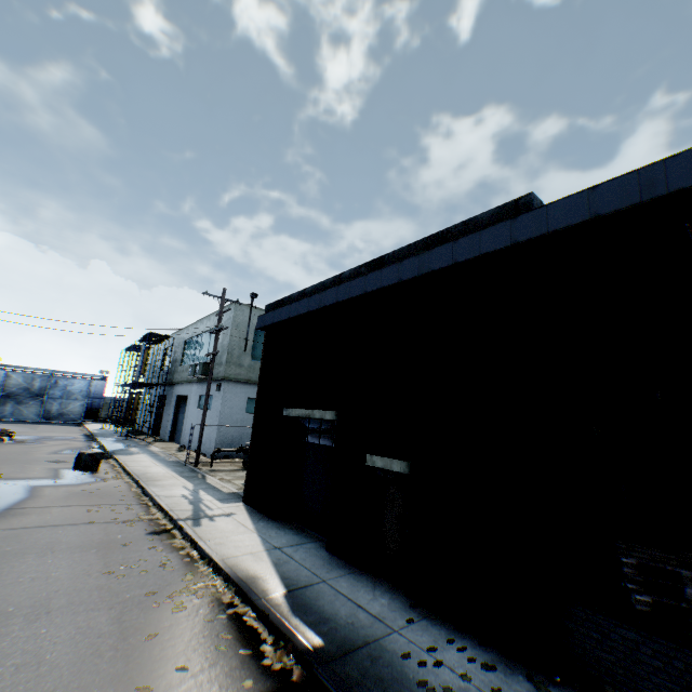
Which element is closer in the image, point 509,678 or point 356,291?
point 509,678

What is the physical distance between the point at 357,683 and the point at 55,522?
9.33 m

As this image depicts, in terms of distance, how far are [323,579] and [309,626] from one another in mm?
1614

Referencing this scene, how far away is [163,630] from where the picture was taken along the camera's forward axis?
5176mm

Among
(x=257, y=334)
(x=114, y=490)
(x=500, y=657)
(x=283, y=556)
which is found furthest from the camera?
(x=257, y=334)

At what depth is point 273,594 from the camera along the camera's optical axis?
6.09 m

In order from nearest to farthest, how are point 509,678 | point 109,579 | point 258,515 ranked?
point 509,678, point 109,579, point 258,515

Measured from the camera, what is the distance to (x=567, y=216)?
412 centimetres

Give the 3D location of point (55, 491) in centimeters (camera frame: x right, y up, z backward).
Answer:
(-1021, -511, -1216)

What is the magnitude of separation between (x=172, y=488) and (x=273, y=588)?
8748 millimetres

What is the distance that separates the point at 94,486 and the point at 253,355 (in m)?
11.6

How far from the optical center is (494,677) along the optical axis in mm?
4480

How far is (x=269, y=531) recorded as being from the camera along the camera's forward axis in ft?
30.4

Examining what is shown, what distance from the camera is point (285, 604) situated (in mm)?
5777

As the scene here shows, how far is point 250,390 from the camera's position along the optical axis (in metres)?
22.8

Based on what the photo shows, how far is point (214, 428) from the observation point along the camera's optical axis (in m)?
21.5

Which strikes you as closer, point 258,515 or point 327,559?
point 327,559

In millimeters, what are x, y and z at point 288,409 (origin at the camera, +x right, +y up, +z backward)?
(-1799, -1967, -10758)

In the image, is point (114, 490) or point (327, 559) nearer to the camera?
point (327, 559)

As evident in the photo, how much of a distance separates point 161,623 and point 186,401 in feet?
82.3

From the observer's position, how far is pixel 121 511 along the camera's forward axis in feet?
34.5

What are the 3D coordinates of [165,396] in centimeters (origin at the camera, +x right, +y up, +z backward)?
(-1845, -515, -3547)

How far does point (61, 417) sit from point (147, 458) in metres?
34.1
